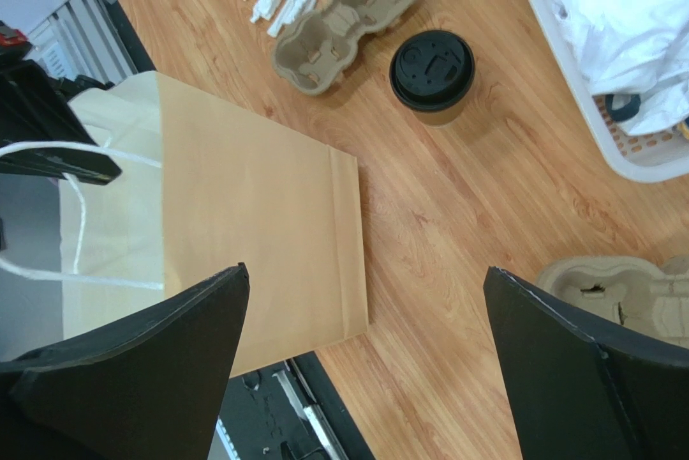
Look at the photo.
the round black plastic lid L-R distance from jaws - 2.7 in right
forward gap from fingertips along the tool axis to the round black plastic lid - 12.5 in
